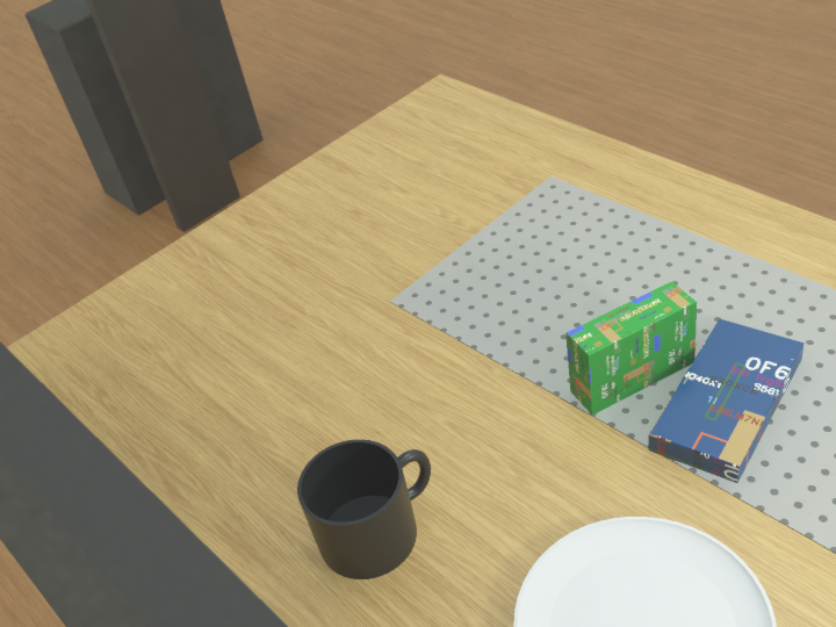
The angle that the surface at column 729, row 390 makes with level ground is 0°.
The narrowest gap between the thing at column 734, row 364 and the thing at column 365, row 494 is 18.9 cm.
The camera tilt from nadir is 48°.
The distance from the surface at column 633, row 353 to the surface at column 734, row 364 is 9.5 cm.
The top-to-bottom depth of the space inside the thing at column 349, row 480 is 7.2 cm.
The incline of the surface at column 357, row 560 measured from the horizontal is 89°.
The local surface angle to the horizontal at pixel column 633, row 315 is 0°.
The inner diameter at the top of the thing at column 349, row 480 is 8.0 cm.
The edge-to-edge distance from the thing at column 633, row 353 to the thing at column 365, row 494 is 16.0 cm.
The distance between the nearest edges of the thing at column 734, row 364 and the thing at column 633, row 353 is 0.6 cm.
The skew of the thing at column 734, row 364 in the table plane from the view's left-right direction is 56°.
